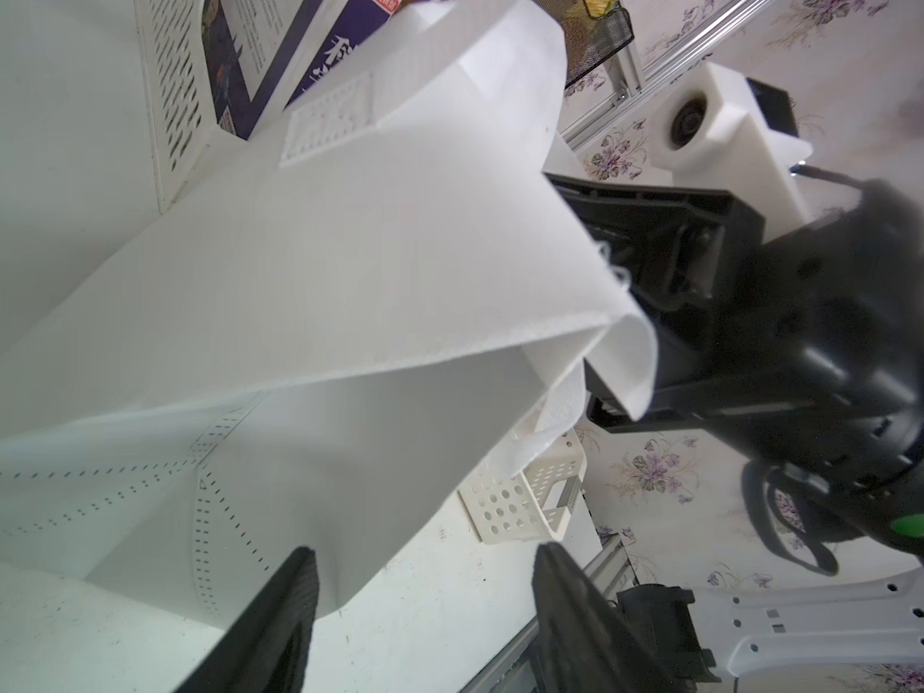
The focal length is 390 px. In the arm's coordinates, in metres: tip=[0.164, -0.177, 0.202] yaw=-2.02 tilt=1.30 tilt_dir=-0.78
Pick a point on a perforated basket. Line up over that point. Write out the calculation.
Perforated basket: at (523, 509)
Going straight down, the gripper lands at: (133, 622)
Gap right in the picture: about 0.280 m
Gap up in the picture: about 0.102 m
Picture right, in the arm's axes = (cos(yaw), sin(yaw)) = (cos(-2.02), sin(-2.02)) = (-0.434, -0.901)
Picture up, in the arm's axes = (-sin(yaw), cos(yaw)) = (0.901, -0.434)
Move = gap right * picture right + gap up * picture up = 0.280 * (-0.434, -0.901) + 0.102 * (0.901, -0.434) = (-0.030, -0.297) m
Target = tip + move = (0.164, -0.177) + (-0.030, -0.297) = (0.134, -0.474) m
Length of the move = sqrt((-0.030)^2 + (-0.297)^2) = 0.299 m
Lined up before the move (within 0.02 m)? 0.299 >= 0.02, so no
